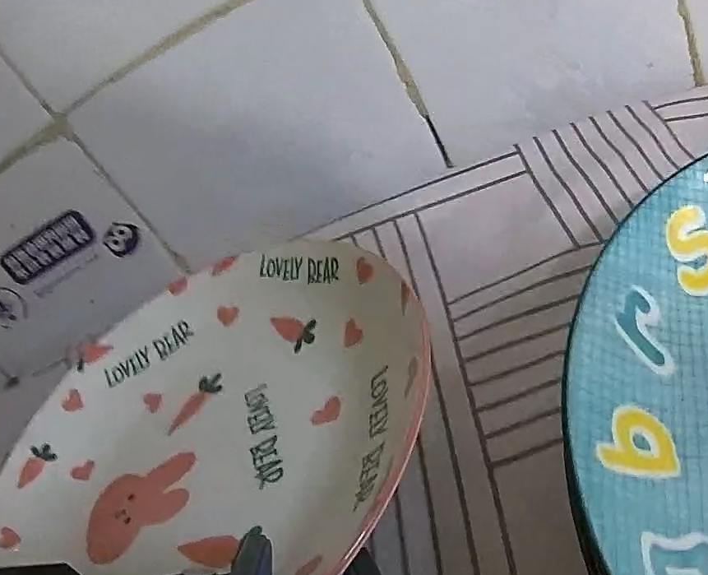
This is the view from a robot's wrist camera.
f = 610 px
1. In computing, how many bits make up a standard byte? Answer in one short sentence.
A standard byte is made up of eight bits.
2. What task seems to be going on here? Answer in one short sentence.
The gripper seems to be handling or approaching dishware on a counter, though the exact task isn't clear.
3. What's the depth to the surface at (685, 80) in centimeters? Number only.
26.1
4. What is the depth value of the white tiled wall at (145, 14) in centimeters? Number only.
22.7
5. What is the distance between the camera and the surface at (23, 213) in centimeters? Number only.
27.2
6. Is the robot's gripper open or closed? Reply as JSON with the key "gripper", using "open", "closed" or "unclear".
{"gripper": "unclear"}
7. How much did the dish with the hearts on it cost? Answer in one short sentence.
I can't tell the price of the dish from the photo.
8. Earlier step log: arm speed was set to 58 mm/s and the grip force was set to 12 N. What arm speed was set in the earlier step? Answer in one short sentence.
The arm speed was set to 58 mm/s.
